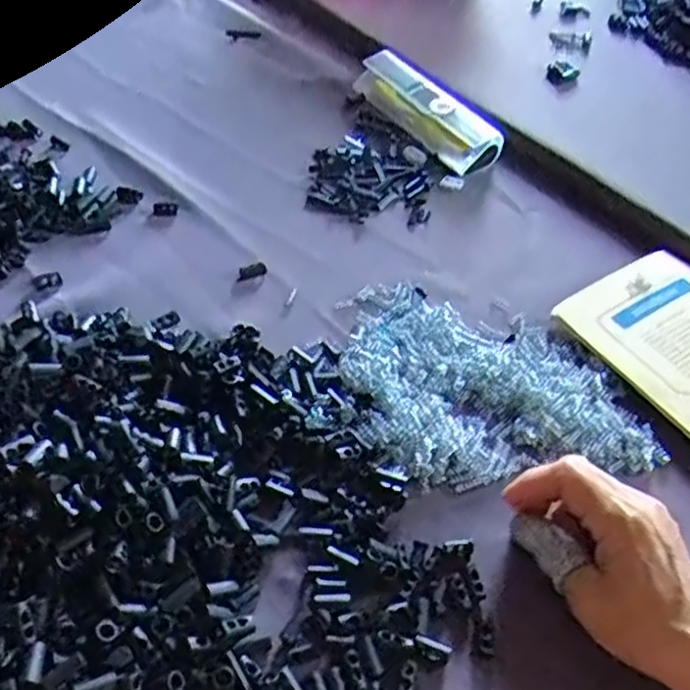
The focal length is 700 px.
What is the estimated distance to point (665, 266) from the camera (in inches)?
21.04

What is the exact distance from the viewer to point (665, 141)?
35.21 inches

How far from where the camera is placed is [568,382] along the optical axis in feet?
1.480

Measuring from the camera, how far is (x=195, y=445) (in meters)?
0.383

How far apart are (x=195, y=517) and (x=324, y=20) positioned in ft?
1.963

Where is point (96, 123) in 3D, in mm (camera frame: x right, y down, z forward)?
(-213, -190, 602)

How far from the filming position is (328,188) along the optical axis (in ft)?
1.862

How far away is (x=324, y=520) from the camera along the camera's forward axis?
0.374 m

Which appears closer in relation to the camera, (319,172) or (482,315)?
(482,315)

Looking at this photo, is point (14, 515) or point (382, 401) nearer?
point (14, 515)

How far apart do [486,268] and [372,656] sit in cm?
30.2

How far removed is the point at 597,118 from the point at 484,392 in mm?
695

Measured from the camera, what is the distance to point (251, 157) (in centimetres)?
59.6

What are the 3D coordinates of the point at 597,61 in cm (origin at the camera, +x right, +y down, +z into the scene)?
(31.8, -35.7, 88.7)

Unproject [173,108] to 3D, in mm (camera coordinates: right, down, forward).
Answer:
(-153, -212, 629)

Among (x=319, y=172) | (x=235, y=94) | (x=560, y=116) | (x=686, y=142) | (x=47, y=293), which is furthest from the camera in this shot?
(x=560, y=116)

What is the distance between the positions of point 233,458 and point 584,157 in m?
0.887

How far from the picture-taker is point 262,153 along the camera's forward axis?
0.601 metres

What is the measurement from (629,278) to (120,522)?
0.390 m

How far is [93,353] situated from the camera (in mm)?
400

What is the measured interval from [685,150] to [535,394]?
60.0cm

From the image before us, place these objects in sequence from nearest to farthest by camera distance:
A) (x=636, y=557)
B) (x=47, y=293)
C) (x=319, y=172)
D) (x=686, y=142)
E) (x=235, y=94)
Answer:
(x=636, y=557), (x=47, y=293), (x=319, y=172), (x=235, y=94), (x=686, y=142)

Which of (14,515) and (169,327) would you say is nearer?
(14,515)
